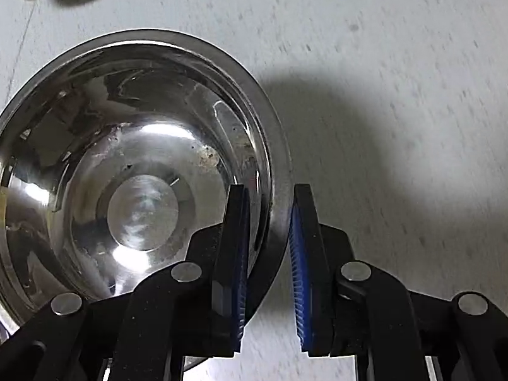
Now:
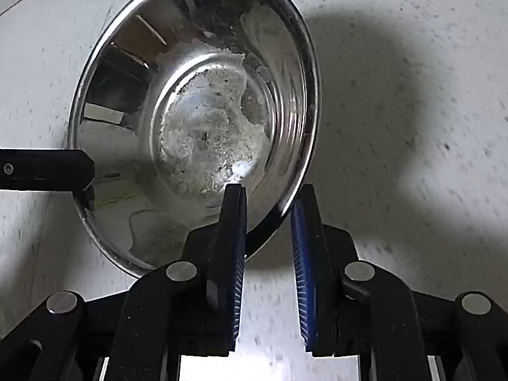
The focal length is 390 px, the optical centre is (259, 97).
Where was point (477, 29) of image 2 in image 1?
out of view
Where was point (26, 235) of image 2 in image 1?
out of view
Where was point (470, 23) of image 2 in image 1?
out of view
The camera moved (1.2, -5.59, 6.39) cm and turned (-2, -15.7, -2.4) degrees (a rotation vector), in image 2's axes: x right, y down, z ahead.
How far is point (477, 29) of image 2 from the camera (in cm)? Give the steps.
Match in image 1: out of view, so can't triangulate
Depth by eye: about 17.1 cm
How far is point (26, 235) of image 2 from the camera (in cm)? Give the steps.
Match in image 1: out of view, so can't triangulate
Depth by eye: about 24.7 cm
